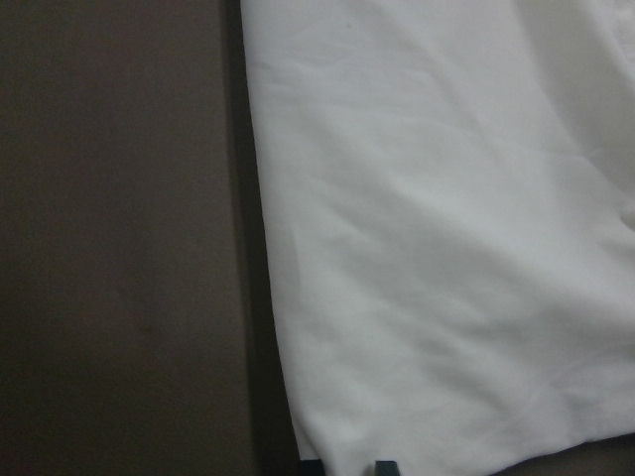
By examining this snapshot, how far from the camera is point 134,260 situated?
15.3cm

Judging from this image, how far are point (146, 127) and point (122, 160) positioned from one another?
0.59 inches

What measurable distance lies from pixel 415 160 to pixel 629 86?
143 mm

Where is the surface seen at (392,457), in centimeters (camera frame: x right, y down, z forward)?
(2.6, 7.6, 16.0)

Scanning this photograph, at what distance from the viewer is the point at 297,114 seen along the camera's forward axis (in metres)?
0.17

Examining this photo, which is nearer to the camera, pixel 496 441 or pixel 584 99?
pixel 496 441

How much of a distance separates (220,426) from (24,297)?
7.3 cm

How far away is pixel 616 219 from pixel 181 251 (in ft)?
0.70

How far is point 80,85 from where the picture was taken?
15.7 centimetres

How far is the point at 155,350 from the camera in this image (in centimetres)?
15.0

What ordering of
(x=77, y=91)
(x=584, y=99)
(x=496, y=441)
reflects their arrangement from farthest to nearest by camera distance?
(x=584, y=99), (x=496, y=441), (x=77, y=91)

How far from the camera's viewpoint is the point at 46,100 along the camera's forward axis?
0.15m

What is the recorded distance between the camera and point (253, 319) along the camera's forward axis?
16.4 cm

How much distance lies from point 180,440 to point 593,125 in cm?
24.2

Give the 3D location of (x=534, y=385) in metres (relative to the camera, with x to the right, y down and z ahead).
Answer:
(0.089, 0.059, 0.189)

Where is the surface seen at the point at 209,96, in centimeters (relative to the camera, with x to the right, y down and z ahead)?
(-4.1, -5.5, 17.5)

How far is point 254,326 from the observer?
0.16m

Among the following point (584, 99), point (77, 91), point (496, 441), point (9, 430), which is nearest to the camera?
point (9, 430)

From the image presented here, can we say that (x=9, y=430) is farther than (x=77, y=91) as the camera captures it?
No

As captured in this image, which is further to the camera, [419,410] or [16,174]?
[419,410]

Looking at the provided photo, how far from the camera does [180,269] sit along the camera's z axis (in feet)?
0.52

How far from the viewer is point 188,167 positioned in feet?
0.55

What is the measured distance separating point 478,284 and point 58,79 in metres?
0.17
